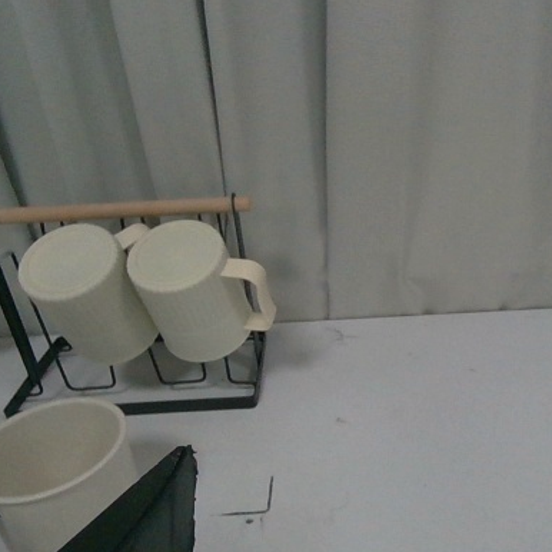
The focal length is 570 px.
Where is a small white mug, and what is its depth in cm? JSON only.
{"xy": [75, 268], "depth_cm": 40.9}
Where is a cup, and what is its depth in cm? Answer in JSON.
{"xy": [49, 471], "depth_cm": 38.9}
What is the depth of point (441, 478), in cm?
43.5
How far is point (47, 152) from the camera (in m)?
0.50
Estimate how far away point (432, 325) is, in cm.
63.0
